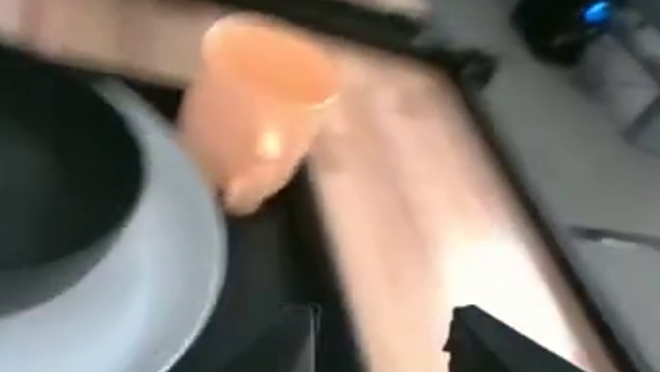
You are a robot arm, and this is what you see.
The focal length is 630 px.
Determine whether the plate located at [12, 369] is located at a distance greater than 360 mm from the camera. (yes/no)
no
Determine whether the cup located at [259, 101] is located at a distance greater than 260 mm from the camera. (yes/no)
yes
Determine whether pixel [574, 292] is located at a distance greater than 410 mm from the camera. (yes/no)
yes
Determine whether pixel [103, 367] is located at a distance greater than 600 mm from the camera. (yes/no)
no
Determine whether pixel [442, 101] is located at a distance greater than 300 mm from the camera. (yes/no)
yes
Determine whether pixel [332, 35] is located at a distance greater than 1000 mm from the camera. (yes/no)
no
